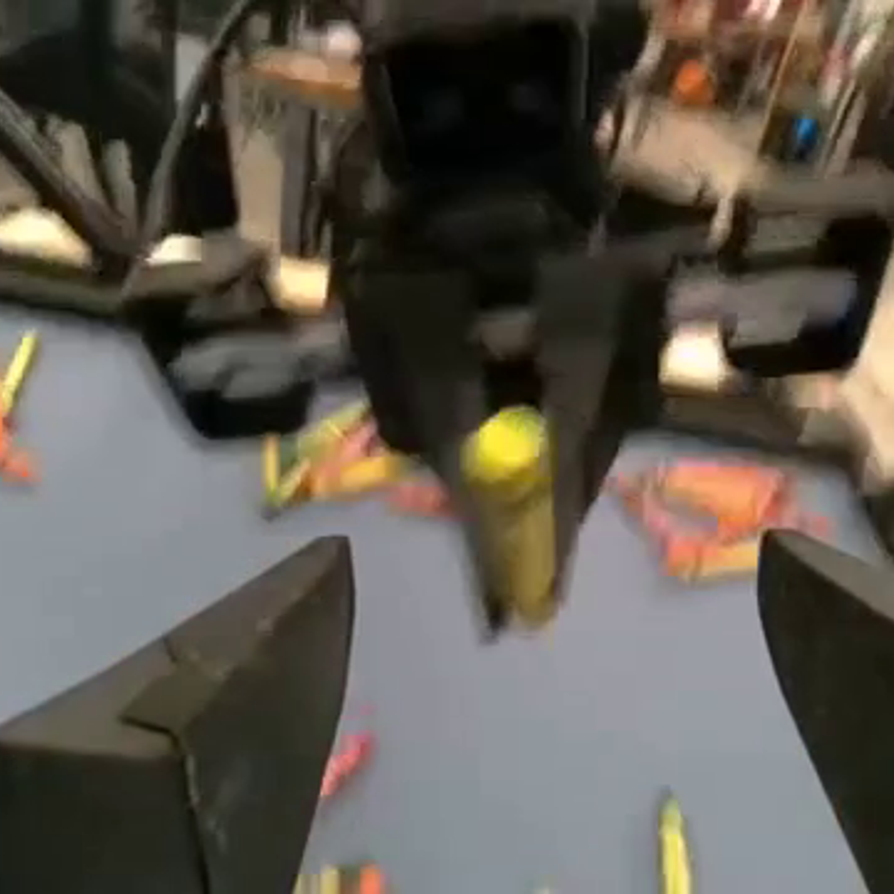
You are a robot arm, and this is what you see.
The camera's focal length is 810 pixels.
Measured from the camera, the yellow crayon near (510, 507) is 14.5 cm away.
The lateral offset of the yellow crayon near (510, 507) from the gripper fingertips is 0.5 cm left.
